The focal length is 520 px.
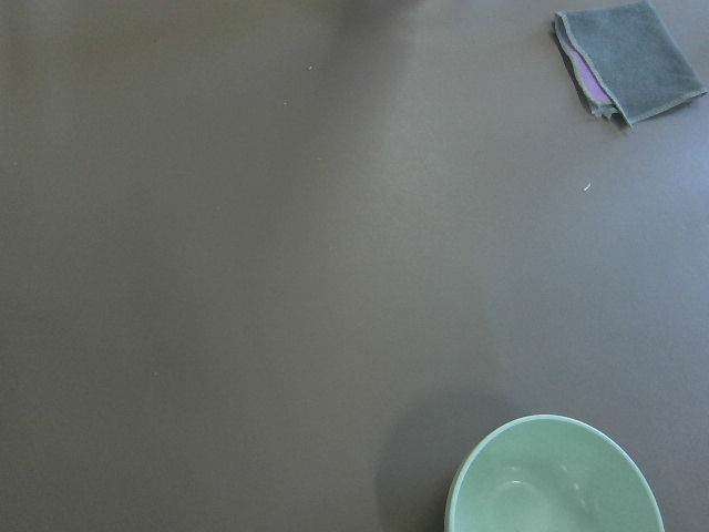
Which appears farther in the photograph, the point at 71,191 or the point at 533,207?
the point at 533,207

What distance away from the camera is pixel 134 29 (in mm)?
437

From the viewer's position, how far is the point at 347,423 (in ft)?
1.160

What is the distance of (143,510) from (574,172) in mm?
424

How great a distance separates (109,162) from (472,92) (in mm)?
314

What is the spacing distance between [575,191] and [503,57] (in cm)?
14.8

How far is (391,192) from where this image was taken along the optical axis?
1.380 feet

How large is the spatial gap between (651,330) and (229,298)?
333mm

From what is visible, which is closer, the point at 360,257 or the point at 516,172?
the point at 360,257

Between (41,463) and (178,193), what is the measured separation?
202 mm

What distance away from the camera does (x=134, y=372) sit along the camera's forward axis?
344 millimetres

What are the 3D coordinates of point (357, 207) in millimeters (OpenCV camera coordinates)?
(2, -49, 411)

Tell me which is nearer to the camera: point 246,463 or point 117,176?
point 246,463

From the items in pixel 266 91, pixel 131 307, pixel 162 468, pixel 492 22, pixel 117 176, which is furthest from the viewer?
pixel 492 22

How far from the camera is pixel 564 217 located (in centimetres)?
43.8

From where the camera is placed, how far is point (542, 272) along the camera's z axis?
0.417 m

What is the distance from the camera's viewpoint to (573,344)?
0.399 meters

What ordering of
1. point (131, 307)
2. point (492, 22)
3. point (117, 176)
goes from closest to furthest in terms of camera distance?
point (131, 307)
point (117, 176)
point (492, 22)

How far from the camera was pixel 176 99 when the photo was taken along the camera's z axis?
42.0 cm

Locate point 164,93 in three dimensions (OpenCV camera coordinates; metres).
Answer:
(-0.155, -0.143, 0.420)

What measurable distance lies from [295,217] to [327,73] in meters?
0.143

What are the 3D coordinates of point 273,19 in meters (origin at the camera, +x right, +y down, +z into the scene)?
(-0.074, -0.224, 0.463)

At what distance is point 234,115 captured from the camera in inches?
16.65
